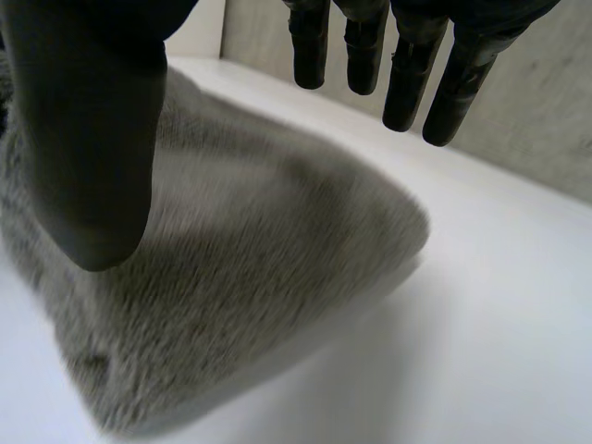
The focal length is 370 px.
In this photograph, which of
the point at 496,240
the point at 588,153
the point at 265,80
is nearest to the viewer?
the point at 496,240

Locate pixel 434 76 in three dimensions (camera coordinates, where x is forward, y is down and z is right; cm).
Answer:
(61.5, -24.2, 24.0)

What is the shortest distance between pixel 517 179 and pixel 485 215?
20.3 cm

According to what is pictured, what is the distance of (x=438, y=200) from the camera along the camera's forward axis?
0.417 metres

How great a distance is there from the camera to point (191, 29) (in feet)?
2.715

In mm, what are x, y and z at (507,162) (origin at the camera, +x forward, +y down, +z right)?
(578, -90, 343)

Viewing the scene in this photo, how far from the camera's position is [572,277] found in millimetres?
329

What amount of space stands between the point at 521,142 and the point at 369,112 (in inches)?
10.51

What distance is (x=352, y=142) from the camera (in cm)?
53.3

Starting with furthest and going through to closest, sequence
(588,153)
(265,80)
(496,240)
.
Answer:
1. (265,80)
2. (588,153)
3. (496,240)

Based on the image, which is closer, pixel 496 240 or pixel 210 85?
pixel 496 240

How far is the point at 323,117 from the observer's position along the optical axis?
0.626 meters

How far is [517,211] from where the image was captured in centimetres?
44.3

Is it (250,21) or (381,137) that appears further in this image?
(250,21)

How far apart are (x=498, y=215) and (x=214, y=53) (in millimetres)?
760

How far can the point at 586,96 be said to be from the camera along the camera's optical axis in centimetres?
49.5

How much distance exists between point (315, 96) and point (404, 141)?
0.244 meters

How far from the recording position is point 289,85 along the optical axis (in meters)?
0.798

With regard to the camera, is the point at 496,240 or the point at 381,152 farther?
the point at 381,152

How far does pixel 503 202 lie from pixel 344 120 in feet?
0.961

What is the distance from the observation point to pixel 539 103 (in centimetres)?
53.1

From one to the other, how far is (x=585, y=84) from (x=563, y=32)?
77mm

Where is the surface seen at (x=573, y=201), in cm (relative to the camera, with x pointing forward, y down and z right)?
(52.4, -2.6, 40.8)
